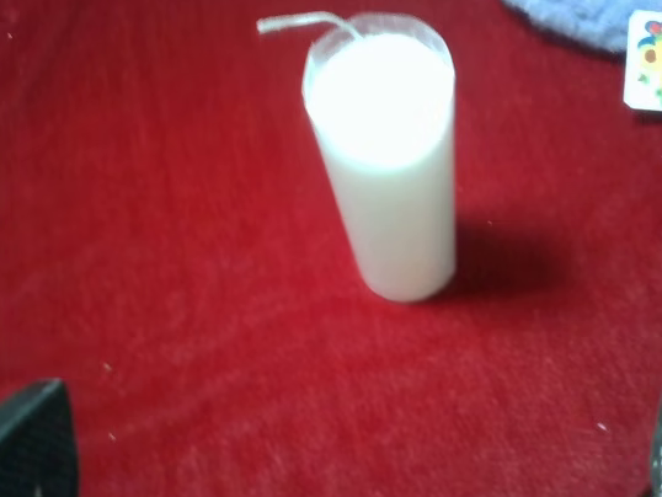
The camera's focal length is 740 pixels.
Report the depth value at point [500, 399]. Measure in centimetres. about 34.4 centimeters
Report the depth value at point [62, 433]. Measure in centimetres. about 11.9 centimeters
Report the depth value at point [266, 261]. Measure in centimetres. about 38.6 centimeters
